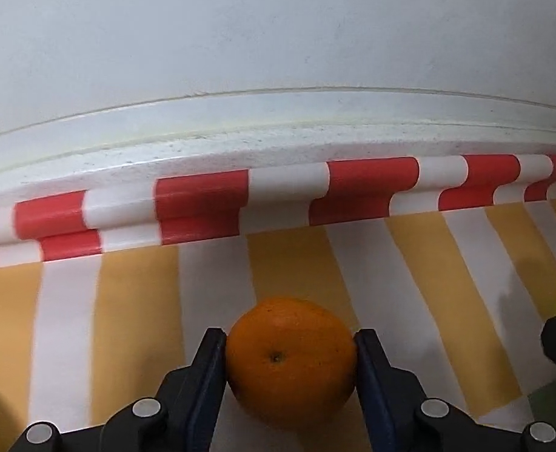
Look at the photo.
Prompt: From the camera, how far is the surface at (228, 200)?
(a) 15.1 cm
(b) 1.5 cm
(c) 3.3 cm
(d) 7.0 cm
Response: (a)

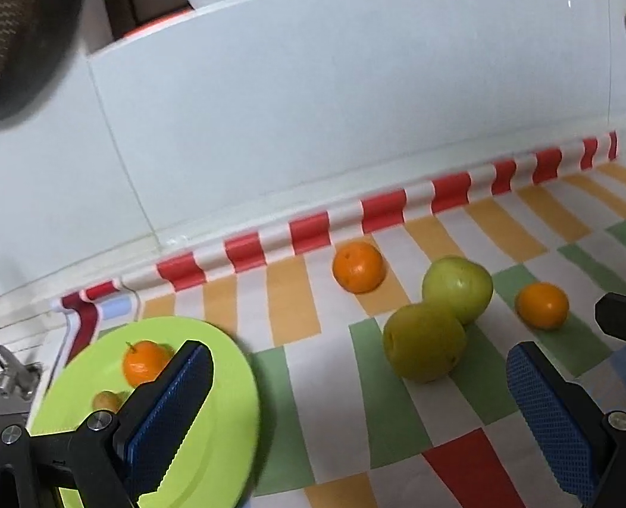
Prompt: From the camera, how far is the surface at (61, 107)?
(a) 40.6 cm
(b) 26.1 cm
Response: (b)

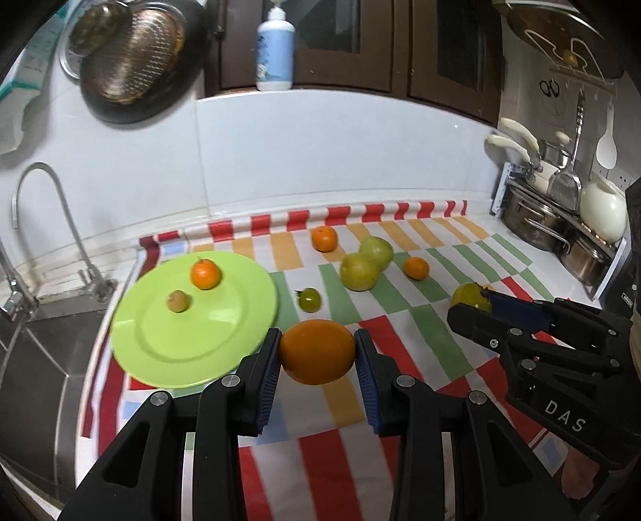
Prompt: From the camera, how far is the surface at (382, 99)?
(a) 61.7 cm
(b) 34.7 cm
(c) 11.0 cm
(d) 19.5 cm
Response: (b)

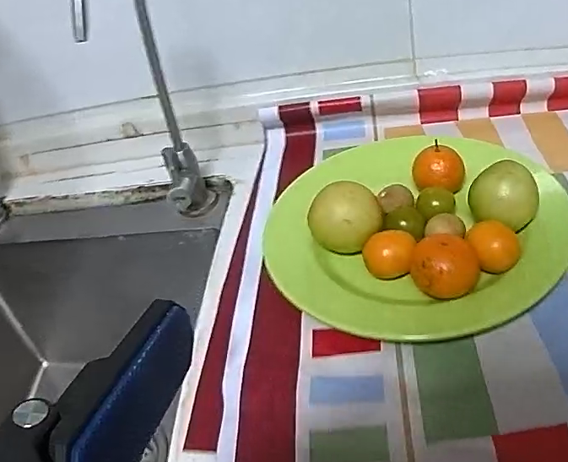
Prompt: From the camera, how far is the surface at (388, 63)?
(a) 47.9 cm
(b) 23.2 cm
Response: (a)

